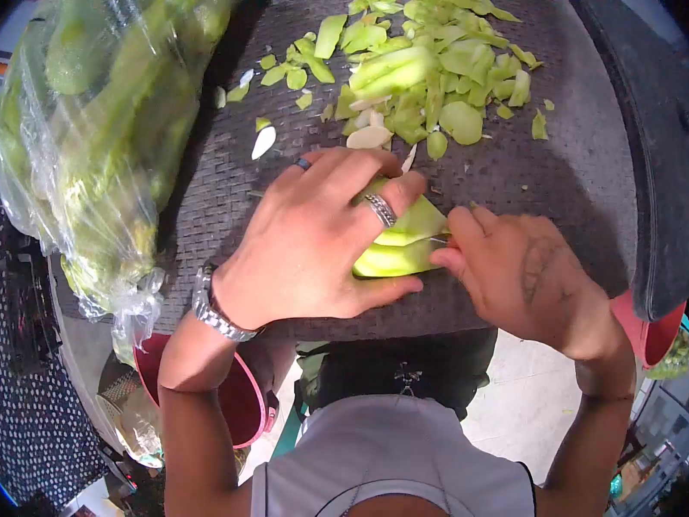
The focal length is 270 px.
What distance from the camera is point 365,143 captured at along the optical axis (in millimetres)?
248

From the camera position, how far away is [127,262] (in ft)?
0.740

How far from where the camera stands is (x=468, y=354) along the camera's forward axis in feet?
1.511

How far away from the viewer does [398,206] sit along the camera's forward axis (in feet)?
0.486

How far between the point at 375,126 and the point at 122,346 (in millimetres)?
1384

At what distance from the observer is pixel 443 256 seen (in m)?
0.201

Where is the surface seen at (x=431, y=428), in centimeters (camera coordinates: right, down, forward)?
(11.6, 22.4, 28.6)

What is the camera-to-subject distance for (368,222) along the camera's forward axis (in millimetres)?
149

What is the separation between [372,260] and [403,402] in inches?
11.53

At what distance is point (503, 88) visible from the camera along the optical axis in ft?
0.684

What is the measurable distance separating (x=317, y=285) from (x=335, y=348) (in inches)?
13.29

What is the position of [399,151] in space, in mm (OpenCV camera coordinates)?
(56, -109, 251)

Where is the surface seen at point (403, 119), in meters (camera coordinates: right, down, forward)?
(0.057, -0.134, 0.228)

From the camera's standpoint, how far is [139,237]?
0.222 m

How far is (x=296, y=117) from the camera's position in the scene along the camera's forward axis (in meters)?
0.258
